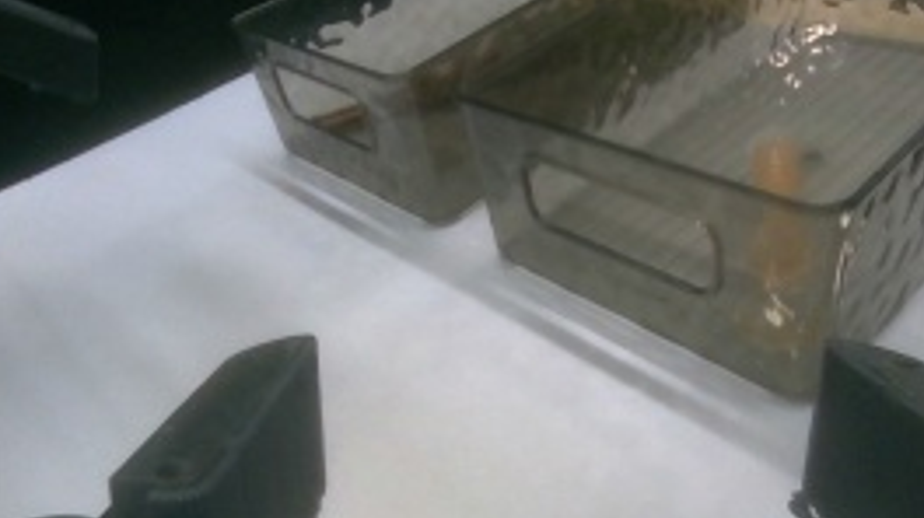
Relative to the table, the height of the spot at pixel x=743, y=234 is 6.2 centimeters.
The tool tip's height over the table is 11.6 centimeters.
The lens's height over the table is 19.8 centimeters.
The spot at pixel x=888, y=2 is 1.9 centimeters above the table.
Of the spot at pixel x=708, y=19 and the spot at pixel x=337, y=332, the spot at pixel x=708, y=19 is higher.
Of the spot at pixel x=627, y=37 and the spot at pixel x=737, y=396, the spot at pixel x=627, y=37 is higher.
